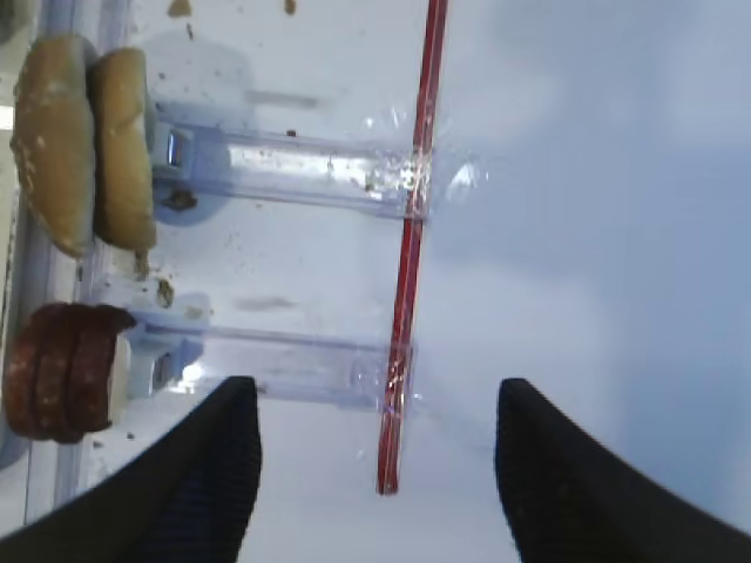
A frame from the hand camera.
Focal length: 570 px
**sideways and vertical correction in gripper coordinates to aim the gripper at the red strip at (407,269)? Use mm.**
17 millimeters to the right; 43 millimeters down.

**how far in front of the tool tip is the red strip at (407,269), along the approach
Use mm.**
189 millimeters.

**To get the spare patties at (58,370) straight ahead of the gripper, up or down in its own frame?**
Down.

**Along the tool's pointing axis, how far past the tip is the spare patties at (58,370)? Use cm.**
11.1 centimeters.

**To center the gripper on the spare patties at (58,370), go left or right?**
Left.

